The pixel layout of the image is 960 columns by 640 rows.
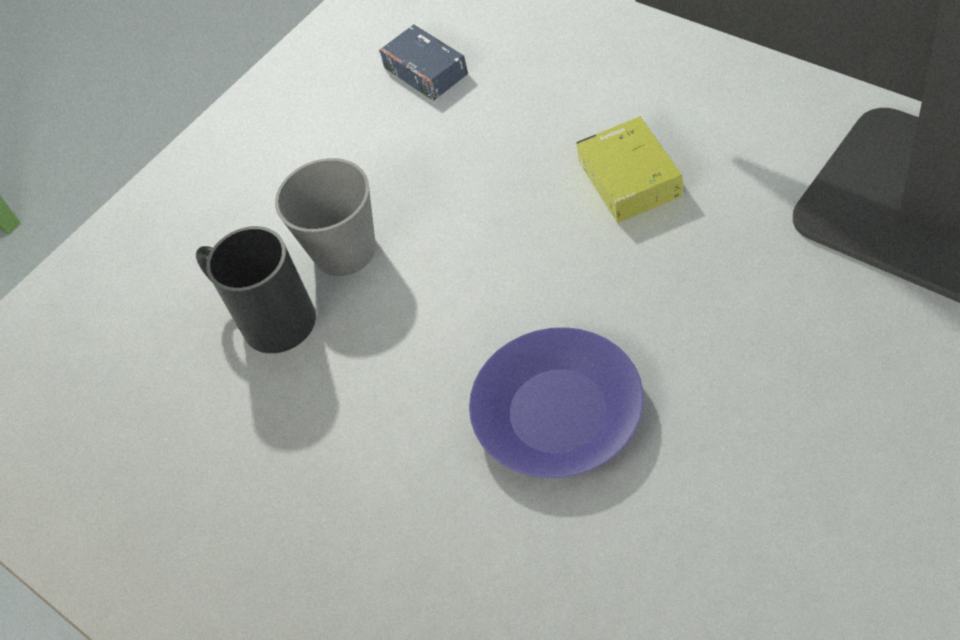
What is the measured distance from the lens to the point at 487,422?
0.971m

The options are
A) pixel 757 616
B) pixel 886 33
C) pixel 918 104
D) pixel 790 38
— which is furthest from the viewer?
pixel 918 104

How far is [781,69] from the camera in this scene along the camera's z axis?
3.822ft

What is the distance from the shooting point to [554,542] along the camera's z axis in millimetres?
917

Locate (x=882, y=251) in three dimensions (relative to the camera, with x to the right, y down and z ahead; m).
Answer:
(0.342, -0.058, 1.011)

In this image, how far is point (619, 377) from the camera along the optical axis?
38.45 inches

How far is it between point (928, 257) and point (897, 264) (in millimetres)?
26

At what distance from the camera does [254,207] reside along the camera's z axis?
1.172 meters

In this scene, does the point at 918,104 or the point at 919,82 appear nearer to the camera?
the point at 919,82

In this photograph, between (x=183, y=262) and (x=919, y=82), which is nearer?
(x=919, y=82)

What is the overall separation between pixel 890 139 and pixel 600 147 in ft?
0.860

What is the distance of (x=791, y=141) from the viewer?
111.0 centimetres

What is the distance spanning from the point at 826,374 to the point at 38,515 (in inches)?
26.25

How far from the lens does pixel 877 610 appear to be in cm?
84.8

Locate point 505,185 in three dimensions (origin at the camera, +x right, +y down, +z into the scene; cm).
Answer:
(2.4, -12.8, 113.6)

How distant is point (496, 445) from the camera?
95.5cm

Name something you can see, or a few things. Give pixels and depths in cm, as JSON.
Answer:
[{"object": "mug", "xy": [267, 303], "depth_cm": 100.8}, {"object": "box", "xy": [629, 169], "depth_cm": 108.3}]

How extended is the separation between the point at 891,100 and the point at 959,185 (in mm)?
188
